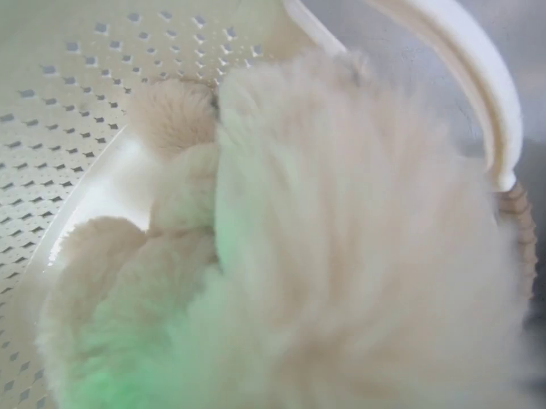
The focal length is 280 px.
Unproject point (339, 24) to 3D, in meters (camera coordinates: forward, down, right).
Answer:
(0.238, -0.158, 0.058)

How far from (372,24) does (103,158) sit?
24.8 centimetres

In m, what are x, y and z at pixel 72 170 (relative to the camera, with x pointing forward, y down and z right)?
(0.192, -0.024, -0.137)

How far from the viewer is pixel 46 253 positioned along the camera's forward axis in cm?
21.6

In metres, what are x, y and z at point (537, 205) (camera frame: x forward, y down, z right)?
(0.320, 0.001, 0.317)

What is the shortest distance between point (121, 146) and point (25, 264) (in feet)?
0.367

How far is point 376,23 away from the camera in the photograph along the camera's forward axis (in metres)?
0.238

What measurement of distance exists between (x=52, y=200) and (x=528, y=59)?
1.498 feet

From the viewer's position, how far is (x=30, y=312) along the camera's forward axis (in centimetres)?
21.2

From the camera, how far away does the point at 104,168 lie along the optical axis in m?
0.211

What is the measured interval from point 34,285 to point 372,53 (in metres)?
0.338

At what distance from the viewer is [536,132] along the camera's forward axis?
29.7 centimetres

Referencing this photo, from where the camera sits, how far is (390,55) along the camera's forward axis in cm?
24.8

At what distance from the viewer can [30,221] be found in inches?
7.21

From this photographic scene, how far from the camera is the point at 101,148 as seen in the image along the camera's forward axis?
199mm

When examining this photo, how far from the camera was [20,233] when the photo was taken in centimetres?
18.1
